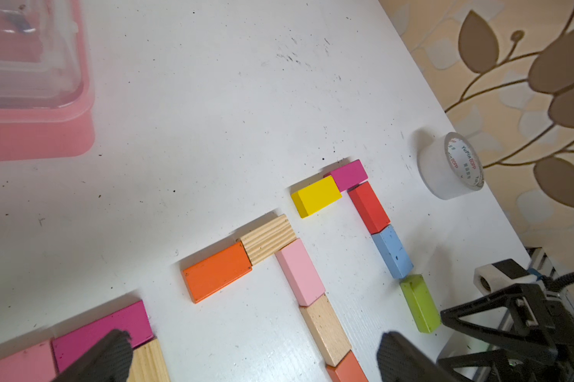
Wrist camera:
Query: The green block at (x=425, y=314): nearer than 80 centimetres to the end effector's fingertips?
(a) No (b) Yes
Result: b
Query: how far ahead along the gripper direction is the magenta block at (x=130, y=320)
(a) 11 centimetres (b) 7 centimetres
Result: b
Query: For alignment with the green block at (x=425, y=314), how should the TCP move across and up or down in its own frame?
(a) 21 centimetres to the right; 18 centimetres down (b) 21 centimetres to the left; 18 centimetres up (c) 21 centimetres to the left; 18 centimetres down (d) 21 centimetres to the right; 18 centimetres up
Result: a
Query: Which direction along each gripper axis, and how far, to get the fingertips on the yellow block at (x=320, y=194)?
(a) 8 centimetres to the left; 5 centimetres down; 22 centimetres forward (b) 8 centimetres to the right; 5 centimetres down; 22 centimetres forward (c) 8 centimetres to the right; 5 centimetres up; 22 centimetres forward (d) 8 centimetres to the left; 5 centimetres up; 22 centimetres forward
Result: b
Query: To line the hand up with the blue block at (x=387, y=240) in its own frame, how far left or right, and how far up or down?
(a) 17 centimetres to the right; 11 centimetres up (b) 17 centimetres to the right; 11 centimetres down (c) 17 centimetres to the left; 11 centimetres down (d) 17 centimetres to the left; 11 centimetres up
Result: b
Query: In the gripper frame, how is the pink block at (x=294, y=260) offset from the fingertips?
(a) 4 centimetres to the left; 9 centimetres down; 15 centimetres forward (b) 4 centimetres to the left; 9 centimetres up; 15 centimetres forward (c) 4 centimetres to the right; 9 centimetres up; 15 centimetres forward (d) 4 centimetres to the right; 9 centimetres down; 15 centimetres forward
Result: d
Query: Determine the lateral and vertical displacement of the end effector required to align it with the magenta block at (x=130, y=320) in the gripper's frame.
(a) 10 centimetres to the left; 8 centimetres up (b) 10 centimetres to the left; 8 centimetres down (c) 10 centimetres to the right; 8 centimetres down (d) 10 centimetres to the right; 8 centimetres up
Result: b
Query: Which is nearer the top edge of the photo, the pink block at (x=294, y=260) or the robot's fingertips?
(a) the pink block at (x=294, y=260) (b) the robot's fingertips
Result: a
